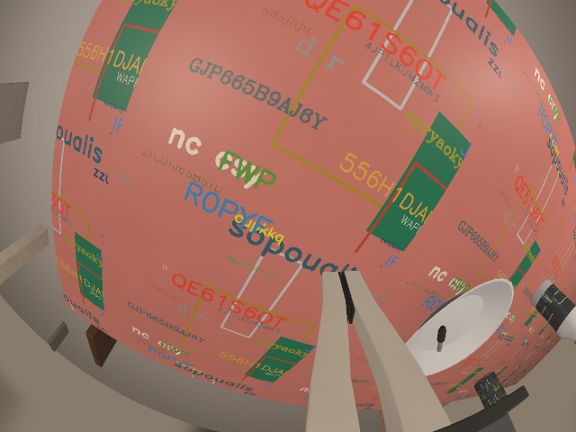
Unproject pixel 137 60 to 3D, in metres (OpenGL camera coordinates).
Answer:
(-0.103, 0.106, -0.108)

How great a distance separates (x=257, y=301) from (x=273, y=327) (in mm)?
37

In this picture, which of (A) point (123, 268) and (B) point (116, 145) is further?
(A) point (123, 268)

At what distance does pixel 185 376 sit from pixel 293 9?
8.359ft

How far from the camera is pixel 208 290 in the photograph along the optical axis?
0.18 meters

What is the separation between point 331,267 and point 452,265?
0.12 metres

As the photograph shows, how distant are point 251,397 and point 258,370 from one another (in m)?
2.36

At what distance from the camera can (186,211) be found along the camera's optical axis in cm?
15.2

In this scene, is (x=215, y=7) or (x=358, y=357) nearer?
(x=215, y=7)

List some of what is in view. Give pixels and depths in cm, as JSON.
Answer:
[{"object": "plate", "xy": [461, 325], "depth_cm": 20.8}, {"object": "can", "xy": [484, 384], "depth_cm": 30.5}, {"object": "plug", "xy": [441, 337], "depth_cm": 19.9}]

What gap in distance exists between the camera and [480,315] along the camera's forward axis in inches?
8.01

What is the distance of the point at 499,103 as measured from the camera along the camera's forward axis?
11.5 centimetres

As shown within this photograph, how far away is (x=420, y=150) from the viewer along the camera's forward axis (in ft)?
0.44

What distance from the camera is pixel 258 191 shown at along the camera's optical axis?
0.15m

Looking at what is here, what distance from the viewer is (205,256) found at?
0.17m

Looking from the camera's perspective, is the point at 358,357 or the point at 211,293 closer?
the point at 211,293

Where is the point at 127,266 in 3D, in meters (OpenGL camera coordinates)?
(-0.148, -0.047, -0.173)

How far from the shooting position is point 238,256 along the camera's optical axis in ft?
0.55
